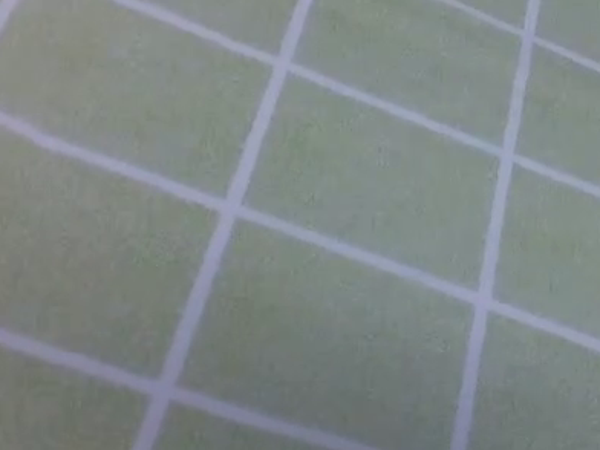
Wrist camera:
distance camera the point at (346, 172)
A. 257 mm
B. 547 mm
A.
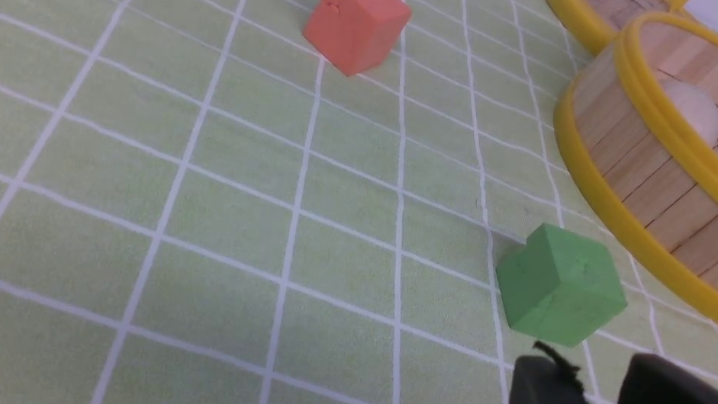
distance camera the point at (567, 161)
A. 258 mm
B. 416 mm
B.
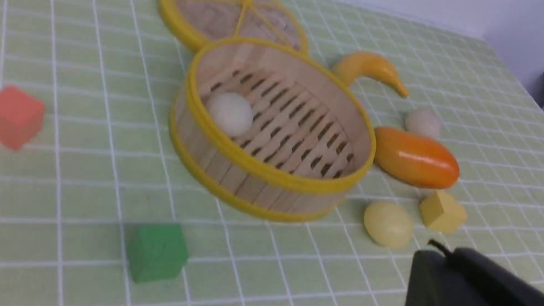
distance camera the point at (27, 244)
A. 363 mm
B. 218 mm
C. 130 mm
A.
